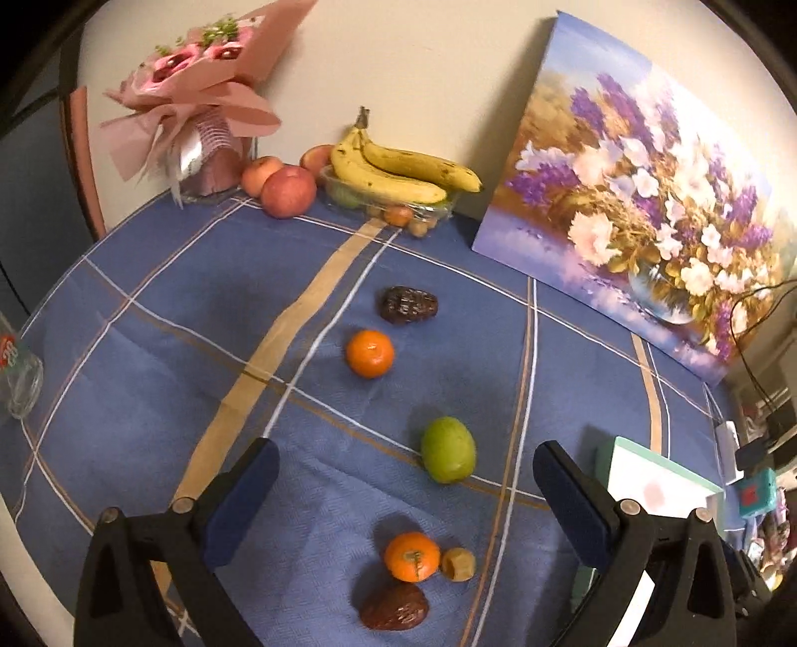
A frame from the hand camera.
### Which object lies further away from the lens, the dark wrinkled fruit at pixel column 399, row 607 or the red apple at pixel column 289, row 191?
The red apple is more distant.

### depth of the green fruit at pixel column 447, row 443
The green fruit at pixel column 447, row 443 sits about 20.1 centimetres away.

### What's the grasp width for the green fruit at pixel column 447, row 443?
3.8 centimetres or so.

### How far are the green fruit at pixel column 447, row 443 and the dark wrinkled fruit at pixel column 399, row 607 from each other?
roughly 11.7 centimetres

